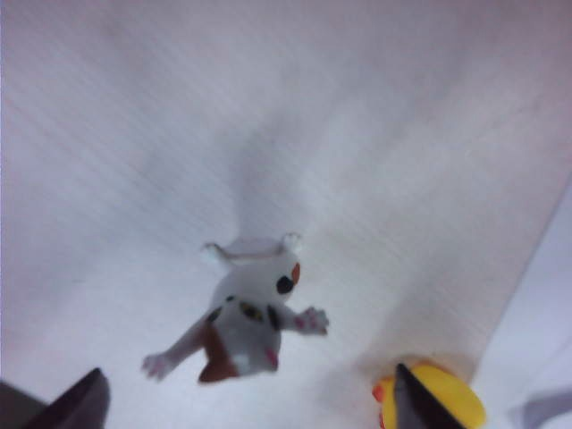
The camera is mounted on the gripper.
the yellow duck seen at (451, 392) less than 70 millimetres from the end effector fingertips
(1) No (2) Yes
(1)
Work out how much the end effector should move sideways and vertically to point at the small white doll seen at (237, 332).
left by 4 millimetres; up by 9 millimetres
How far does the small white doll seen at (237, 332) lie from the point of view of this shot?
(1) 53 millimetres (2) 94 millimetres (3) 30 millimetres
(2)
